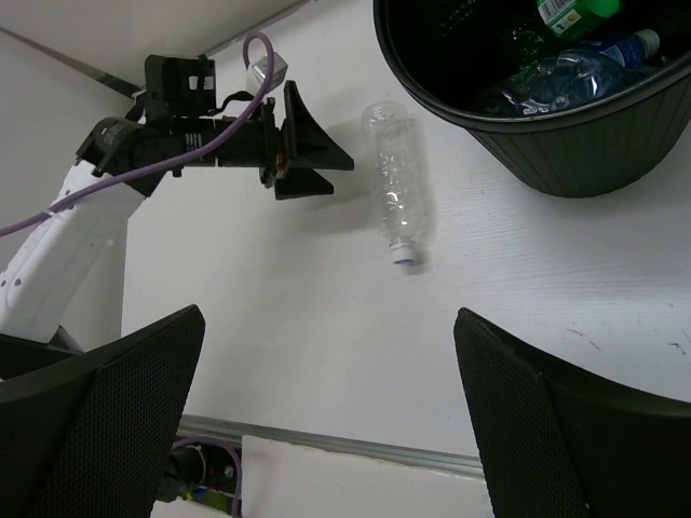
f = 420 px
Check the distance from my fingertips to the bin @ (447,49). Roughly is fine. Reply in plain English.
=> Distance from the claw tips to the bin @ (447,49) is estimated at 32cm.
Lateral shift needed to align the end effector with the green bottle @ (569,18)? Roughly is fine. Reply in plain English.
=> The left/right gap between the gripper fingers and the green bottle @ (569,18) measures 19cm to the right.
